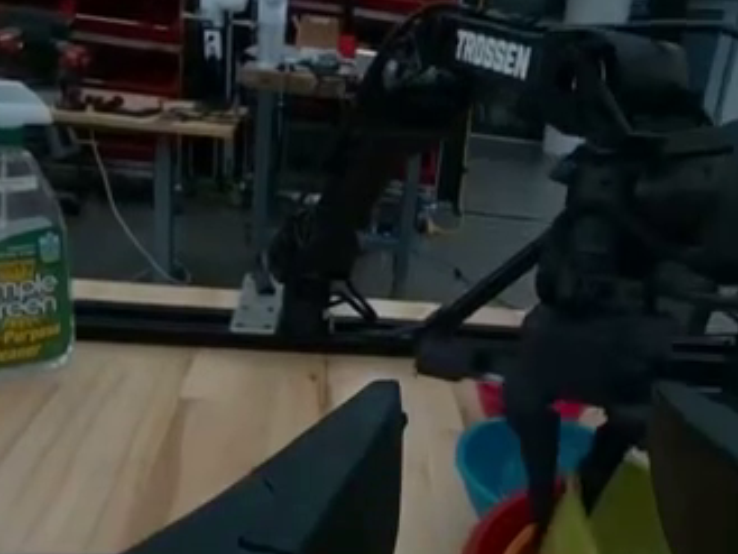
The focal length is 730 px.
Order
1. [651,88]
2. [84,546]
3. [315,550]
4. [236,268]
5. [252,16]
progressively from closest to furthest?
[315,550]
[651,88]
[84,546]
[252,16]
[236,268]

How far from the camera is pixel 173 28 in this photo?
12.486ft

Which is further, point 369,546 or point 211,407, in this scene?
point 211,407

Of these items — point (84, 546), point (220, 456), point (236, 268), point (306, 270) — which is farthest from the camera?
point (236, 268)

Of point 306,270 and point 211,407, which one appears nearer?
point 211,407

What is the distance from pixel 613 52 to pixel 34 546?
19.43 inches

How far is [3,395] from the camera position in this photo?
0.718 metres

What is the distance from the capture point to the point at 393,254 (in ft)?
11.932

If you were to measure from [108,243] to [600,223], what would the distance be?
145.83 inches

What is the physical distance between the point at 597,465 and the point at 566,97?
19.6 centimetres

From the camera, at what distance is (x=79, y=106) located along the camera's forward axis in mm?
2979

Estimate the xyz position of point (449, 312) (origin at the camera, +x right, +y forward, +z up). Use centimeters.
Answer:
(10.1, 88.4, -4.4)

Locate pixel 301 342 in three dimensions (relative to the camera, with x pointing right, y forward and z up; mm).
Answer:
(-74, 858, -75)

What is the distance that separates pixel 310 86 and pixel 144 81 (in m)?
1.250

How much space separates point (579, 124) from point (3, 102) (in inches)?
21.19

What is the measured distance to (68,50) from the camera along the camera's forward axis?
123.28 inches

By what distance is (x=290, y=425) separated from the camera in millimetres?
703

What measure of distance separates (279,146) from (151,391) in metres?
2.680

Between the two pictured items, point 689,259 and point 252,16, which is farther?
point 252,16

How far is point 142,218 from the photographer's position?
3.998 meters

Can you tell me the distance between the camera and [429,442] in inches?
27.10

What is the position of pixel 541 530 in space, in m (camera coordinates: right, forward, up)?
(0.094, 0.383, -0.138)

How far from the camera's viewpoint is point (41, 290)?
0.741 m
